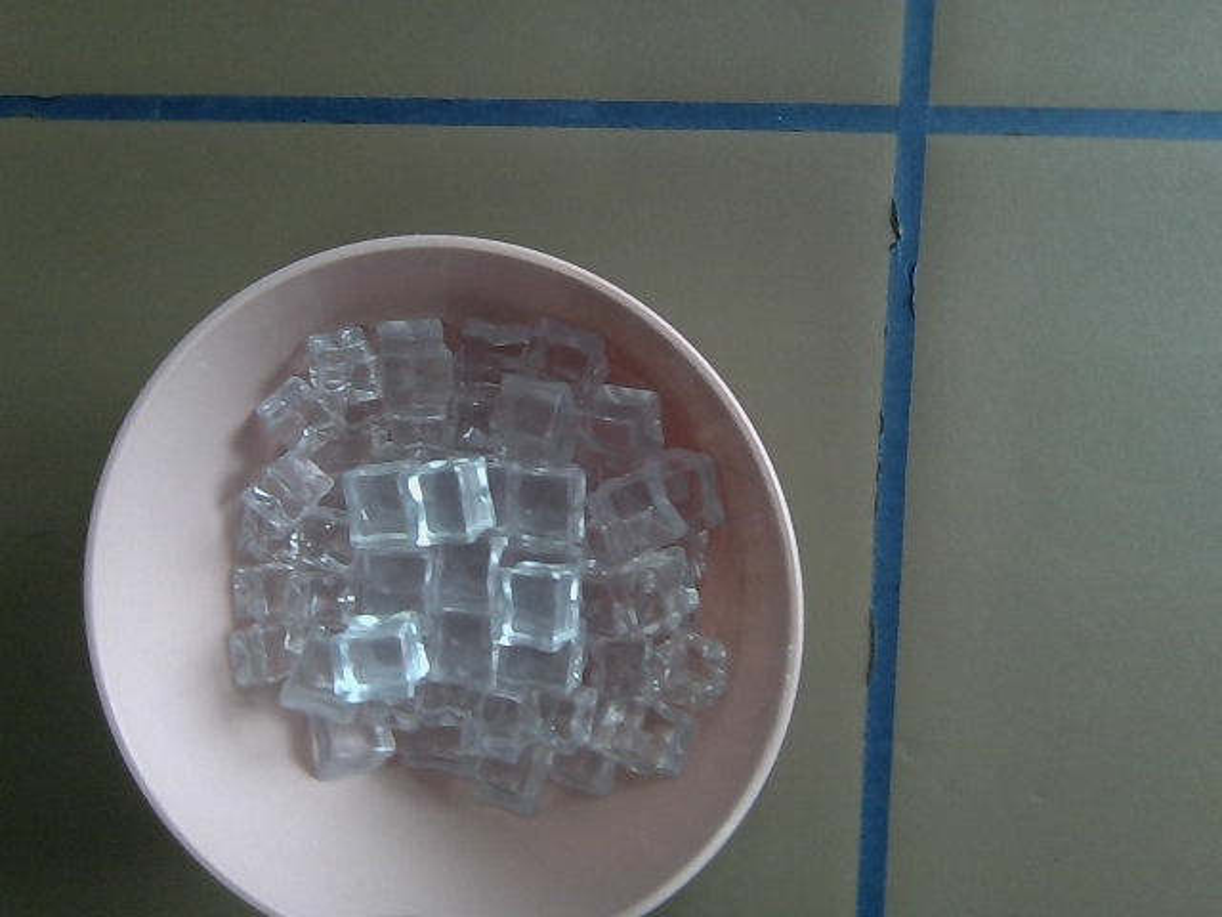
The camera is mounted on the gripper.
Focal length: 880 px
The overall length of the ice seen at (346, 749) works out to 2.7 cm.
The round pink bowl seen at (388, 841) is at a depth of 29.0 cm.
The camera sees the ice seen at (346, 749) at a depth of 29.7 cm.
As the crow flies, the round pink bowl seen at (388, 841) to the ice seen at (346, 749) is 3.3 cm.
